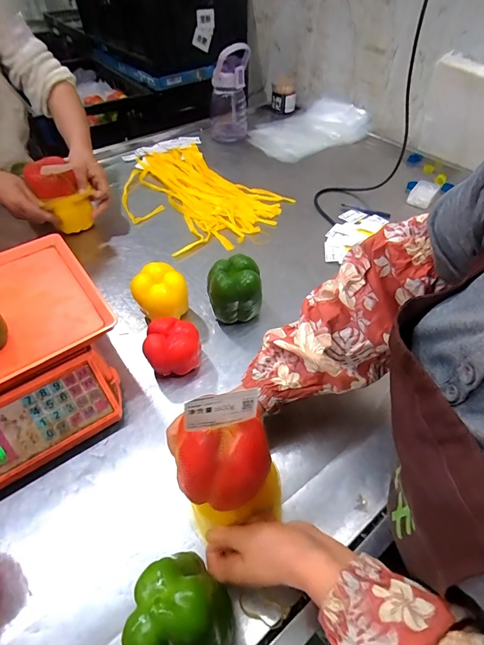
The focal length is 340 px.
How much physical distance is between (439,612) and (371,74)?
1192mm

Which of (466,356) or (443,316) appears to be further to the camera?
(443,316)

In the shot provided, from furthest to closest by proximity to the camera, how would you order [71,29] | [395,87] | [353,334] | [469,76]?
[71,29]
[395,87]
[469,76]
[353,334]

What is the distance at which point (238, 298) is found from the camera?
0.534m

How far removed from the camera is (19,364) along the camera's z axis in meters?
0.391

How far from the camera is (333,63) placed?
105.4 centimetres

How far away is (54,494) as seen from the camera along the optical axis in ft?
1.360

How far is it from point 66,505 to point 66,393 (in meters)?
0.132

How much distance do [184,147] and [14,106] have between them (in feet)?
1.348

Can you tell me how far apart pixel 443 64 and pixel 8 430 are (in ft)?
3.389

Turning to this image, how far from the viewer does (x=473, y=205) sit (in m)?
0.253

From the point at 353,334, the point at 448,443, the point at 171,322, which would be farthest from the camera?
the point at 171,322

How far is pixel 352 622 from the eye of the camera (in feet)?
0.827

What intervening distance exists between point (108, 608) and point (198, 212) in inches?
27.76

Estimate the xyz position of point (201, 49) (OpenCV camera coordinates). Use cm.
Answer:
(-13.7, -93.3, 116.9)

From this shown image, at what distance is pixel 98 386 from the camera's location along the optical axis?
43.9 centimetres

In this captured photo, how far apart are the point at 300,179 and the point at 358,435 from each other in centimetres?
68.3

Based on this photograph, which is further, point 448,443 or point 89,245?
point 89,245

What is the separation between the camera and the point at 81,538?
15.30 inches

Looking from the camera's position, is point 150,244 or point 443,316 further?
point 150,244

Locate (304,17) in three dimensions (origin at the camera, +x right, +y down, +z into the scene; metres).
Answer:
(0.196, -0.961, 1.078)

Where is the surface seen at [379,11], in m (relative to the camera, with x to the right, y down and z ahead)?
(0.354, -0.801, 0.882)

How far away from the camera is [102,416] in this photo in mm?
441
